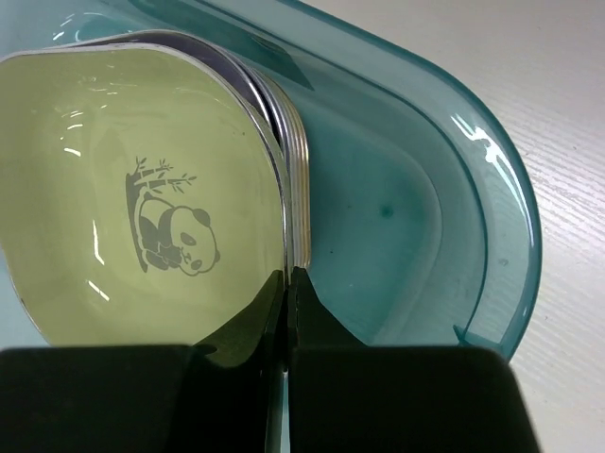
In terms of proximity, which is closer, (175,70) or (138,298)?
(175,70)

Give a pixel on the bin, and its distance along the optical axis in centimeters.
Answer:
[444, 236], 20.2 centimeters

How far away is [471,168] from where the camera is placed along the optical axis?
0.12m

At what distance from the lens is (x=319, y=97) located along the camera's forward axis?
0.21 meters

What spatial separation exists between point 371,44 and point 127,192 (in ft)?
0.42

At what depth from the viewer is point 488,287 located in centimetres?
12.5

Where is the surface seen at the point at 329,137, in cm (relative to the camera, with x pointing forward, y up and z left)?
(21.8, 5.4, -1.5)

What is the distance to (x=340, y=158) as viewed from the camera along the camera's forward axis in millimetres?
218

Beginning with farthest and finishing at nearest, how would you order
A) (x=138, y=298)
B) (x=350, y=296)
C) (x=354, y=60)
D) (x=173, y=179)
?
(x=350, y=296)
(x=138, y=298)
(x=173, y=179)
(x=354, y=60)

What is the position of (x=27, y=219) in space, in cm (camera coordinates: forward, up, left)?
(17.7, 0.5, 13.2)

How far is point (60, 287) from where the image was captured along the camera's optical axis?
0.18m

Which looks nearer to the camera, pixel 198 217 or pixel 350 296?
pixel 198 217

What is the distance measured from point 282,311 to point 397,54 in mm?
93

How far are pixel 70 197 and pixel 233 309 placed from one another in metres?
0.10

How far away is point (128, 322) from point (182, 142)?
0.10 meters

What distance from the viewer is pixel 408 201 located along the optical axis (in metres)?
0.21

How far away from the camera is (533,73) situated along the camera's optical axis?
18.2cm

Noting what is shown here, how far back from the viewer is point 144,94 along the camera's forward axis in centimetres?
16.2
